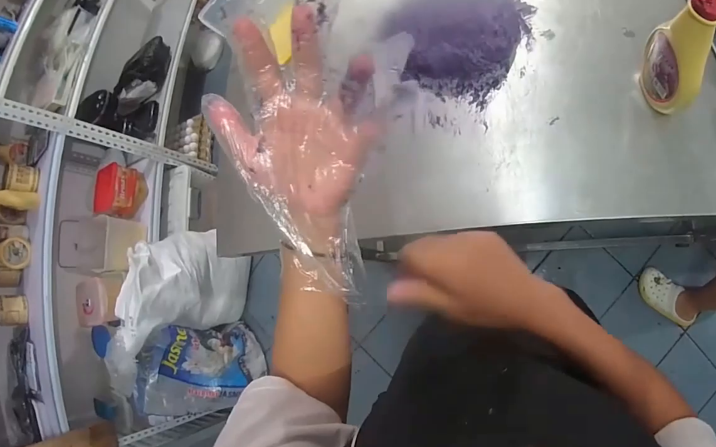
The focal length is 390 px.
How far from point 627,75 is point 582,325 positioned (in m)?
0.394

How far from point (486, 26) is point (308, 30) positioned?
0.354 meters

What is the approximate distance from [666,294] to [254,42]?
1365mm

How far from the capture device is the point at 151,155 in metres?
1.496

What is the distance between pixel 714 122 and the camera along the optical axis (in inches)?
14.08

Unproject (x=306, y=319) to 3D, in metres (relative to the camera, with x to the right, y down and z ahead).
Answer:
(-0.047, 0.084, 0.337)

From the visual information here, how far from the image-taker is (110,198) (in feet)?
4.460

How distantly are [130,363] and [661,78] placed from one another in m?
1.518

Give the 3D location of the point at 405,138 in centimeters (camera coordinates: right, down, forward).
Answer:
(6.5, -12.3, 54.3)

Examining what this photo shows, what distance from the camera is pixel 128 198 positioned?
142.8cm

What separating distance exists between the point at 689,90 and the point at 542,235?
0.962m

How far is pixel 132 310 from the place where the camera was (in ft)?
3.703

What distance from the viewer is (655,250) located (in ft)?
3.547

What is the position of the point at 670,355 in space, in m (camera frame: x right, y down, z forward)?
(1.106, 0.438, 0.980)

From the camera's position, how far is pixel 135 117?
5.263ft

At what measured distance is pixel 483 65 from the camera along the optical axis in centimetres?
49.0

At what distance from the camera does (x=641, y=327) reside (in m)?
1.028
